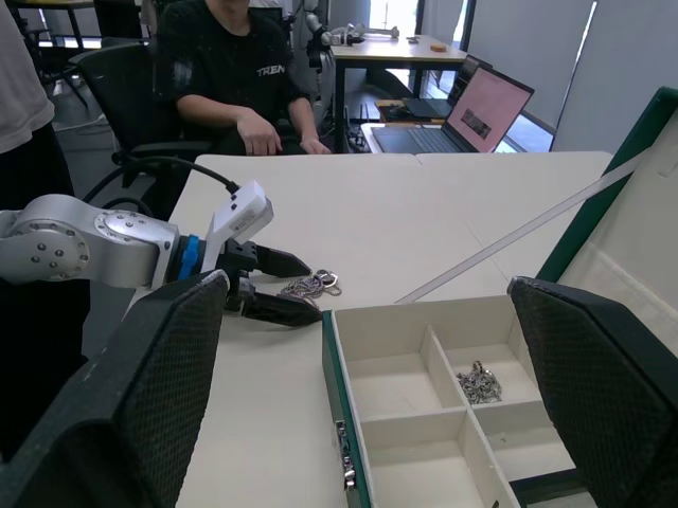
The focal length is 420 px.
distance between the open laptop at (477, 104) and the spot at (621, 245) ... 37.7 in
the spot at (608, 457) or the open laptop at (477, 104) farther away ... The open laptop at (477, 104)
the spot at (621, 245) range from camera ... 11.4 in
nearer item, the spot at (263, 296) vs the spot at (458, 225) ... The spot at (263, 296)
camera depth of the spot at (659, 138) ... 10.9 in
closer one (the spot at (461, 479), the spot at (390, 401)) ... The spot at (461, 479)
